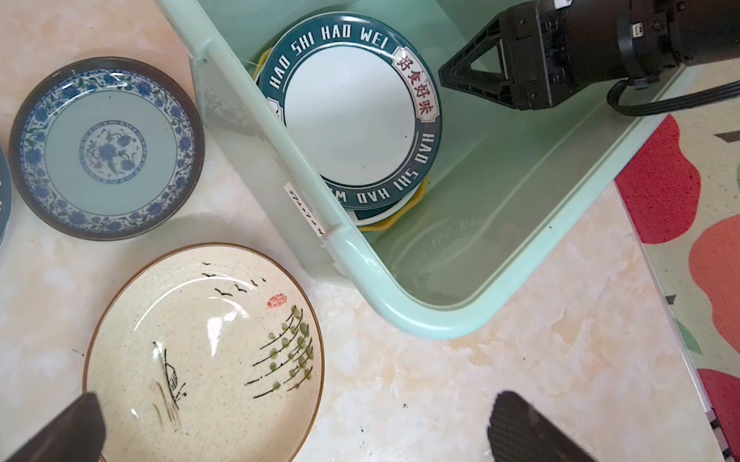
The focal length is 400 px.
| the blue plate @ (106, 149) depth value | 30.6 cm |
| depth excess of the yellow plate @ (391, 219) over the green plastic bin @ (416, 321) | 18.6 cm |
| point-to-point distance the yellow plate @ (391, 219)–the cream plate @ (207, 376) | 20.3 cm |
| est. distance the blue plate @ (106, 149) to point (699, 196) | 64.0 cm |
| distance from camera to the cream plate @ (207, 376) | 32.0 cm |
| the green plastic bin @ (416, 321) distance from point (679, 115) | 49.1 cm |
